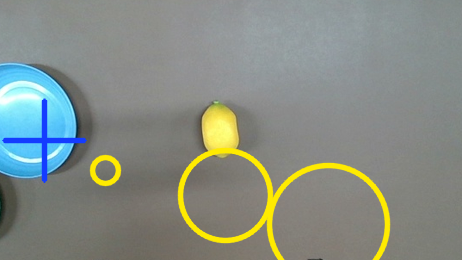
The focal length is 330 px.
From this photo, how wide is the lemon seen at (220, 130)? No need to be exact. Best guess: 6 cm.
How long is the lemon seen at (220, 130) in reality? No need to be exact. Roughly 9 cm.
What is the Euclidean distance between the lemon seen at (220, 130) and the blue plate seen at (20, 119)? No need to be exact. I'd say 36 cm.
